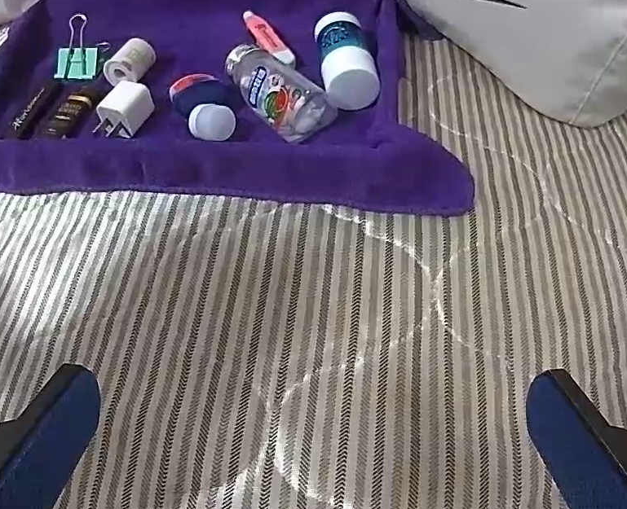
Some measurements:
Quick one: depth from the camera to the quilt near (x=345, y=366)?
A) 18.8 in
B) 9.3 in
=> B)
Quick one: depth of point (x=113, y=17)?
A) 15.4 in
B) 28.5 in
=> A)
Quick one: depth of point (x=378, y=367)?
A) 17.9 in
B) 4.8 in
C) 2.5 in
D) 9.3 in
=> D)
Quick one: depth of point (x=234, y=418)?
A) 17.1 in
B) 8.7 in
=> B)
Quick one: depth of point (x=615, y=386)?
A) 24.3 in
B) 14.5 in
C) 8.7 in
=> C)
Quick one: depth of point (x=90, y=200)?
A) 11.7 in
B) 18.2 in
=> A)
